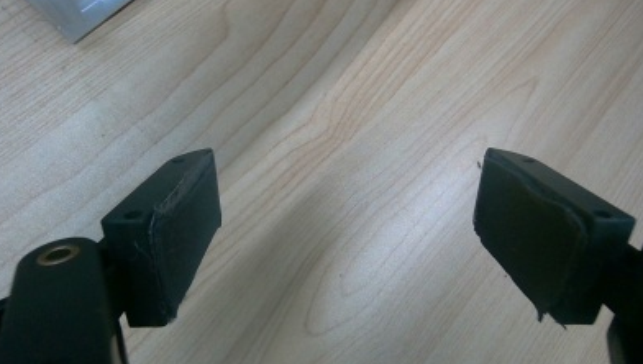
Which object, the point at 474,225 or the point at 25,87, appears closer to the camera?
the point at 474,225

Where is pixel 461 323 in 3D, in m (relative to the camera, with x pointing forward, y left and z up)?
(0.159, -0.063, -0.064)

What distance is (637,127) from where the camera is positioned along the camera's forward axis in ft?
0.649

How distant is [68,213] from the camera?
13.7 cm

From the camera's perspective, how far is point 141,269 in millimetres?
71

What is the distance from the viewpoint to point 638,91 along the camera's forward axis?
203 millimetres

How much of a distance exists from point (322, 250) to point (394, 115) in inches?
2.84

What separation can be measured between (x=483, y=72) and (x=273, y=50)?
10.9cm

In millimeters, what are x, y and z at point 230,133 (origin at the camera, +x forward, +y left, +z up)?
(154, 39, 21)

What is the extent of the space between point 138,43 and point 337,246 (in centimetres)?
12.2

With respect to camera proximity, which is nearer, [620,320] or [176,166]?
[620,320]

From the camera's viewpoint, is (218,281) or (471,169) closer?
(218,281)

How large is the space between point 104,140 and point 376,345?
14.0 centimetres

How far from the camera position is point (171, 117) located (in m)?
0.150

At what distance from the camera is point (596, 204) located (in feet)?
0.235

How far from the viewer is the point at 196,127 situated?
0.497 ft

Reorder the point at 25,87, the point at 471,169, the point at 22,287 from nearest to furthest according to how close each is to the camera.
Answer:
the point at 22,287 → the point at 25,87 → the point at 471,169

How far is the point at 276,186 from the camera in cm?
15.4

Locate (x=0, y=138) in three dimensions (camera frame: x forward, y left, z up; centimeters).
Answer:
(13.7, 12.3, 1.7)

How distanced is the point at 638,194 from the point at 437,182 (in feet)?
0.392

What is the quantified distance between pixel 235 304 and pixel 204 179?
68mm

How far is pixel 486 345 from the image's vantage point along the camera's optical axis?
0.522ft

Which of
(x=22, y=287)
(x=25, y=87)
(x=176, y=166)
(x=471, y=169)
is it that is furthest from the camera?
(x=471, y=169)
